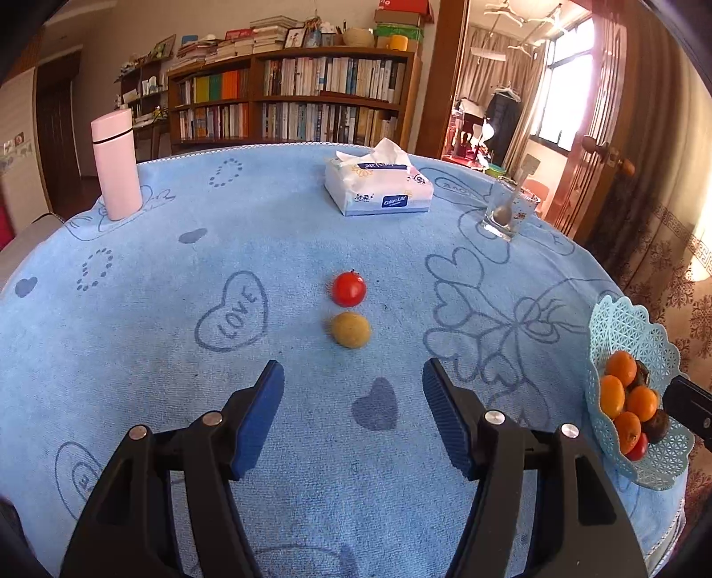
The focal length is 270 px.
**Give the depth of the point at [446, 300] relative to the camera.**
approximately 23.7 cm

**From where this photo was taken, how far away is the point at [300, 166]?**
approximately 38.6 cm

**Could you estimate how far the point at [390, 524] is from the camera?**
approximately 10.9 cm

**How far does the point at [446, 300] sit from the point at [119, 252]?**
approximately 34.5 cm

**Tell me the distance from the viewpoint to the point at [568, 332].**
approximately 22.6 cm

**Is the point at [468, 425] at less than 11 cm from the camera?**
yes

